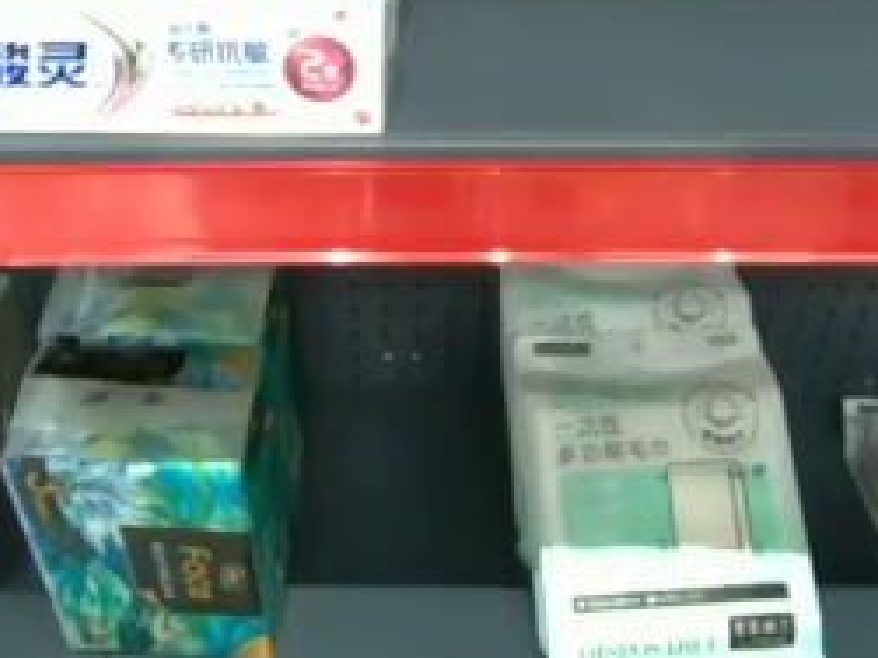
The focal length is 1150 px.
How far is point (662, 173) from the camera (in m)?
0.44
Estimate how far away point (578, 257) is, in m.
0.45
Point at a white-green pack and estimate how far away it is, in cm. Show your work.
Location: (662, 533)
Edges: (526, 521), (794, 495)
Span in pixels = √((794 - 526)² + (521 - 495)²) = 269 px
Actual span ≈ 17.2 cm
Distance = focal length × actual span / span in pixels = 1150 × 17.2 / 269 = 73.5 cm
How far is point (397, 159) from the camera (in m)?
0.44
